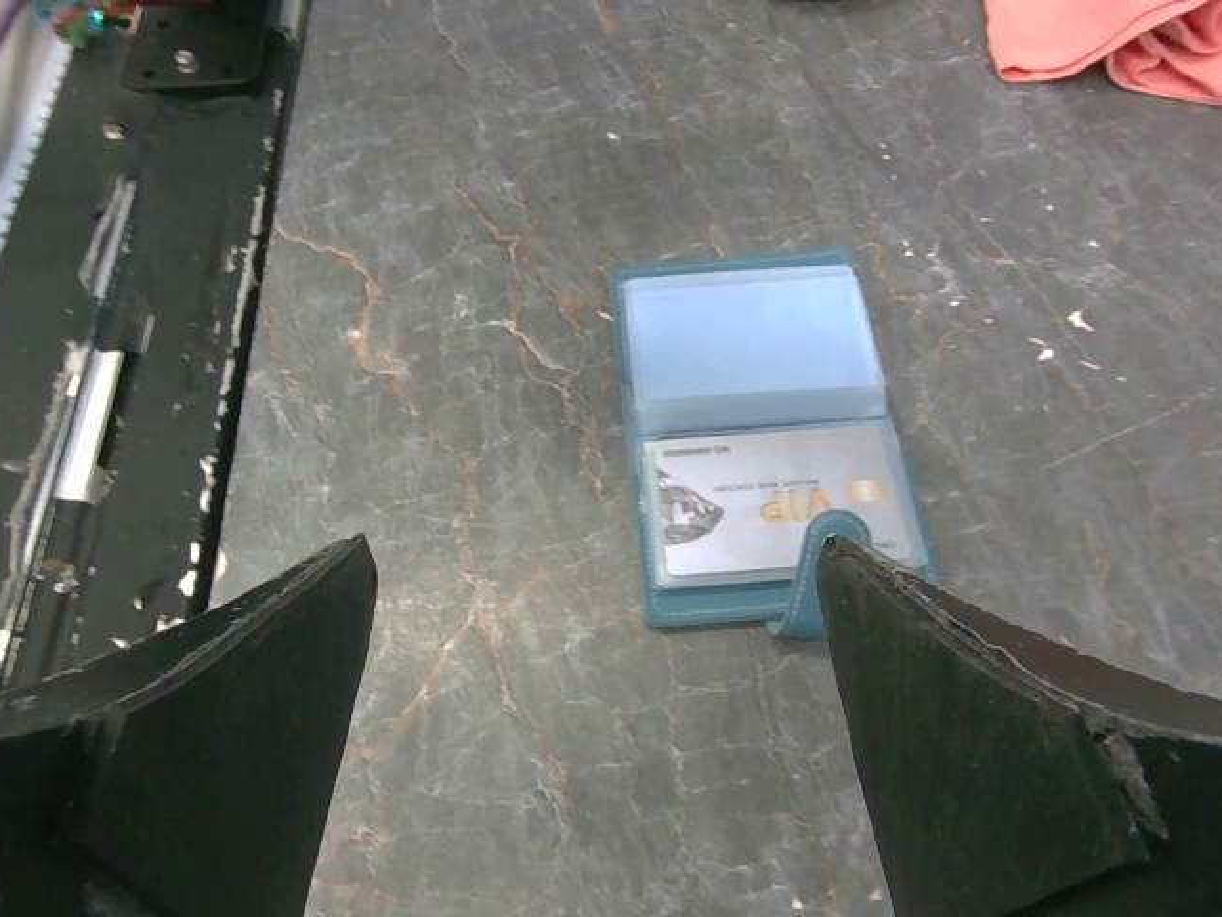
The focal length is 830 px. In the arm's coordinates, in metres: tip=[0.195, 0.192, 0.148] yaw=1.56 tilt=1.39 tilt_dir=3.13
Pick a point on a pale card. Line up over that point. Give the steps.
Pale card: at (772, 505)
Where the gripper would land: (592, 716)
Gap right in the image ≈ 0.063 m
Gap up in the image ≈ 0.072 m
Image right, in the arm's axes = (cos(yaw), sin(yaw)) = (cos(1.56), sin(1.56)) = (0.011, 1.000)
Image up, in the arm's axes = (-sin(yaw), cos(yaw)) = (-1.000, 0.011)
Move = gap right × image right + gap up × image up = 0.063 × (0.011, 1.000) + 0.072 × (-1.000, 0.011) = (-0.071, 0.064) m
Target = tip + move = (0.195, 0.192) + (-0.071, 0.064) = (0.124, 0.256) m
Length of the move = √((-0.071)² + 0.064²) = 0.096 m
Lined up to begin with (within 0.02 m)? 0.096 ≥ 0.02, so no
